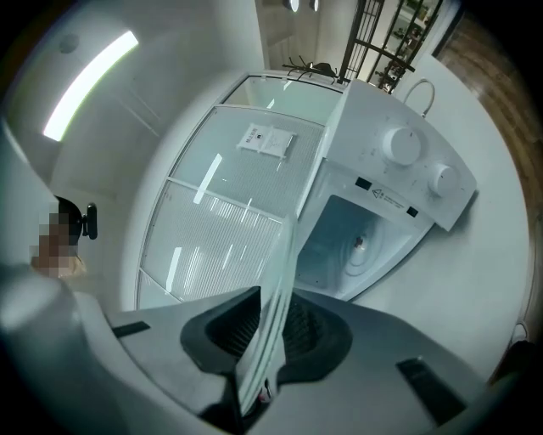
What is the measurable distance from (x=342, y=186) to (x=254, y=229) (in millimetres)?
872

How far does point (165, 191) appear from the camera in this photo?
1.117 metres

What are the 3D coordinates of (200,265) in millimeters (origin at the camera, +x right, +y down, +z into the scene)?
(-610, 360, 995)

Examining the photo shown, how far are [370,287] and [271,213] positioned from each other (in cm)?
81.2

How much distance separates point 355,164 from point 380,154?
0.096 feet

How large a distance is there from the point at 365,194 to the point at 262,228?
0.863 m

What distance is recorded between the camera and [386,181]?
0.402 feet

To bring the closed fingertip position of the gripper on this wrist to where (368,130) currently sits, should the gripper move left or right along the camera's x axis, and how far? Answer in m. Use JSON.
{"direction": "right", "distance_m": 0.104}

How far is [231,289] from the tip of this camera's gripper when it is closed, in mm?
1024

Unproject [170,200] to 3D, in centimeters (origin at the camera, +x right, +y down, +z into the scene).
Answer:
(-103.1, -23.0, 109.7)

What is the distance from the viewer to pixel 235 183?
3.458ft

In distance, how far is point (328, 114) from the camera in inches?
42.03

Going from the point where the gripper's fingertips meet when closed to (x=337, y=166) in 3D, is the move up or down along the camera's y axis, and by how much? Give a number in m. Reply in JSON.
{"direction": "up", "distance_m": 0.125}

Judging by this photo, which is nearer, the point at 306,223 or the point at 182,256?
the point at 306,223

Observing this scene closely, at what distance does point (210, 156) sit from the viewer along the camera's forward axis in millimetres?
1111

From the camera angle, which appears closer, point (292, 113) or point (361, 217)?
point (361, 217)

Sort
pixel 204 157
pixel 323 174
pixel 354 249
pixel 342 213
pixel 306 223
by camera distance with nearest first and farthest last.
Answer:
pixel 323 174
pixel 306 223
pixel 354 249
pixel 342 213
pixel 204 157

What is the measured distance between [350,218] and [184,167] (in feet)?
4.912

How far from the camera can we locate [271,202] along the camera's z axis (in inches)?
39.71

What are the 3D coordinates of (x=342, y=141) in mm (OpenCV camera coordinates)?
(73, -85, 110)

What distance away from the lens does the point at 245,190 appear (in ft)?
3.406

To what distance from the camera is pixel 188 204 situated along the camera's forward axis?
1.070 m

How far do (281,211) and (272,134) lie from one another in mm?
749

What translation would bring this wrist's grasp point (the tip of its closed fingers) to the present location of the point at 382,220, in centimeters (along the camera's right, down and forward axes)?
(27.4, -6.1, 14.7)

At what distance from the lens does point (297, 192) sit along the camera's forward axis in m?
1.002

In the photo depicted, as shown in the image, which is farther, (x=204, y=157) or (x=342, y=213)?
(x=204, y=157)

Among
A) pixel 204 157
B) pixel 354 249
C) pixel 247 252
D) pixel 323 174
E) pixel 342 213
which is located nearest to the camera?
pixel 323 174
